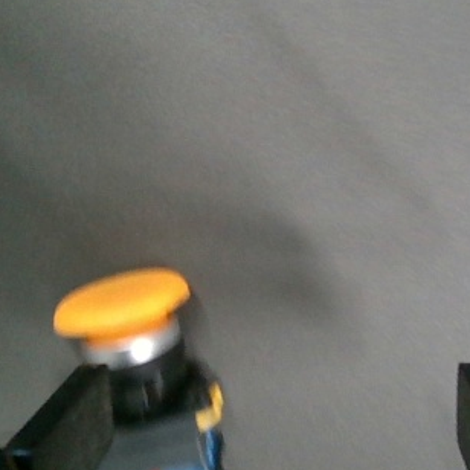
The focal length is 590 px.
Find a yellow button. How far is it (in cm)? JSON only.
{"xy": [118, 307], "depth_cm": 16.7}
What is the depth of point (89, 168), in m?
0.192
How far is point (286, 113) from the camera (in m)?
0.197
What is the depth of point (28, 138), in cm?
18.9
